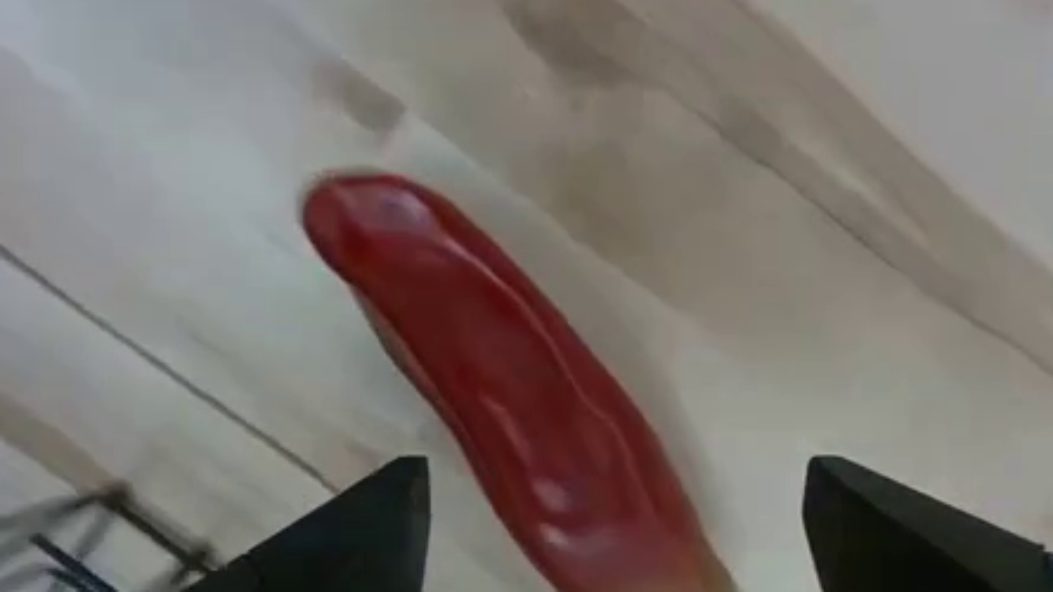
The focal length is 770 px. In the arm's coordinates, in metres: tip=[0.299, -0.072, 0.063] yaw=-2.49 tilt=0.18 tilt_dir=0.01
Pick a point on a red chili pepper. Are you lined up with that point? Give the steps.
Red chili pepper: at (519, 429)
Where the gripper would land: (653, 371)
Offset right in the picture: about -0.024 m
Offset up in the picture: about -0.003 m
Picture right, in the arm's axes = (cos(yaw), sin(yaw)) = (cos(-2.49), sin(-2.49)) = (-0.795, -0.606)
Picture up, in the arm's axes = (-sin(yaw), cos(yaw)) = (0.606, -0.795)
Move = offset right * picture right + offset up * picture up = -0.024 * (-0.795, -0.606) + (-0.003) * (0.606, -0.795) = (0.017, 0.017) m
New position = tip + move = (0.299, -0.072) + (0.017, 0.017) = (0.316, -0.055) m
Length of the move = sqrt(0.017^2 + 0.017^2) = 0.024 m
Lined up (within 0.02 m)? 0.024 >= 0.02, so no
